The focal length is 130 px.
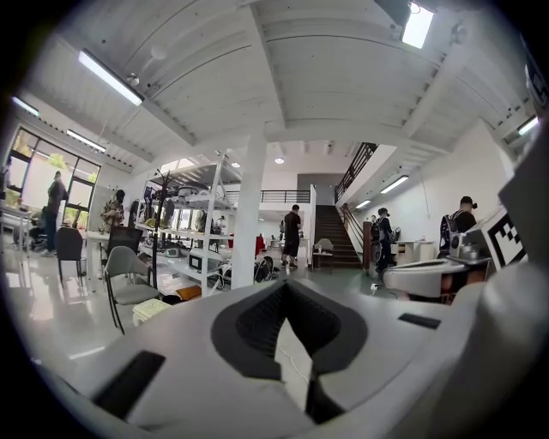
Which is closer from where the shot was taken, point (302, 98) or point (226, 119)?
point (302, 98)

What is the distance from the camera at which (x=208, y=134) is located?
193.5 cm

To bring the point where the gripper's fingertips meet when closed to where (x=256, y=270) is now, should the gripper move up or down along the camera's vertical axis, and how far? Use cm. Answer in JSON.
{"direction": "down", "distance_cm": 72.0}

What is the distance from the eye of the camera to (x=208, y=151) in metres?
2.08

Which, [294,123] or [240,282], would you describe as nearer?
[240,282]

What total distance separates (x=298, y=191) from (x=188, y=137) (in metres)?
5.77

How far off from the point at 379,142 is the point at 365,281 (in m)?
2.33

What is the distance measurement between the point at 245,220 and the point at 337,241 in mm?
3461

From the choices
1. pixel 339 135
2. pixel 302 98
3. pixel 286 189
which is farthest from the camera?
pixel 286 189

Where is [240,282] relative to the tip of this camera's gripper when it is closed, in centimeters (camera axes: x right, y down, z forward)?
(-50.4, 74.4, 130.5)

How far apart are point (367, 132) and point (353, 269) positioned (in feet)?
9.77

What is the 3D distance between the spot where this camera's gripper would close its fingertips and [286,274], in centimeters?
250.1

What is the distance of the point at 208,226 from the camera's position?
3.756 feet

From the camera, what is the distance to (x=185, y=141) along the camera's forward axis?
1.81 metres

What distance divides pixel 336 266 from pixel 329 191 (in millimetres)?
4713

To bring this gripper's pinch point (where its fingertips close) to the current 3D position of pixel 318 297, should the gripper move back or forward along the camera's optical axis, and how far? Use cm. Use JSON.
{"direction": "back", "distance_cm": 3.5}

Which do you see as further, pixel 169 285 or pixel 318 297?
pixel 169 285

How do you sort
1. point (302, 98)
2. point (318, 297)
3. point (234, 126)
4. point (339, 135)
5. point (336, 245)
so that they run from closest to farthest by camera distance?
point (318, 297), point (302, 98), point (339, 135), point (234, 126), point (336, 245)

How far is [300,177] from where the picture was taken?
7.12m

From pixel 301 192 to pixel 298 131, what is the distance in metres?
5.42

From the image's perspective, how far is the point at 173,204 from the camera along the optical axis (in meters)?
1.18

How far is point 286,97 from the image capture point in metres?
1.27

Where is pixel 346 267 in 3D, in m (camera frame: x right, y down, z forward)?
(1.705, 1.339, 3.068)

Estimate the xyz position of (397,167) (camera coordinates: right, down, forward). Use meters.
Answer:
(2.628, -1.110, 2.258)

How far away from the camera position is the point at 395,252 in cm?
243.3

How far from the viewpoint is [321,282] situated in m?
2.02

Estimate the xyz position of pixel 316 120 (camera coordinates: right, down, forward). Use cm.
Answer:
(50.8, -139.8, 159.9)
